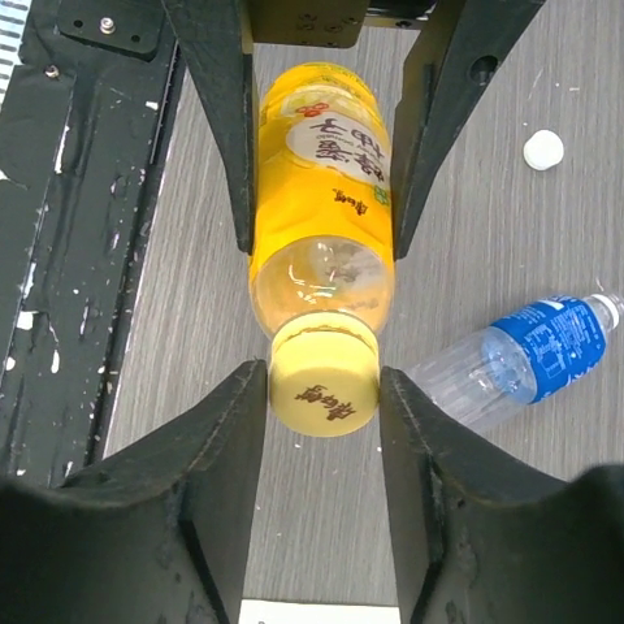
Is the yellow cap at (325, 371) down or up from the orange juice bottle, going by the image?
down

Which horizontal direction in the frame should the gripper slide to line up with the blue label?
right

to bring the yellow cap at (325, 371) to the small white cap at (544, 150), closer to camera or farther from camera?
farther

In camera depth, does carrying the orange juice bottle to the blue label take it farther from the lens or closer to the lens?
farther

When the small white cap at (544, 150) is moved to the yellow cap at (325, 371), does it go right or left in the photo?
left

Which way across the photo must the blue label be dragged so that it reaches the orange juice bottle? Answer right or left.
left

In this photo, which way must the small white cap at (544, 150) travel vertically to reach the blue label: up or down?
down

